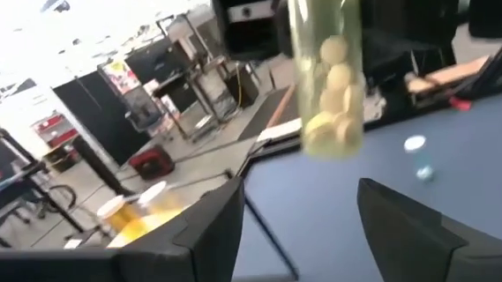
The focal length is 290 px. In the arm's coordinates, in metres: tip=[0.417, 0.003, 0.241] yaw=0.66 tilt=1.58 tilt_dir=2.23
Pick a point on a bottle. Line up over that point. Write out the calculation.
Bottle: at (331, 76)
Going straight down, the gripper lands: below the image
Gap right in the image ≈ 0.026 m
Gap up in the image ≈ 0.004 m
Image right, in the arm's axes = (cos(yaw), sin(yaw)) = (cos(0.66), sin(0.66)) = (0.790, 0.613)
Image up, in the arm's axes = (-sin(yaw), cos(yaw)) = (-0.613, 0.790)
Move = gap right · image right + gap up · image up = 0.026 · (0.790, 0.613) + 0.004 · (-0.613, 0.790) = (0.018, 0.019) m
New position = tip + move = (0.417, 0.003) + (0.018, 0.019) = (0.435, 0.022) m
Distance to move = √(0.018² + 0.019²) = 0.026 m
Lined up before moving (within 0.02 m)? 0.026 ≥ 0.02, so no
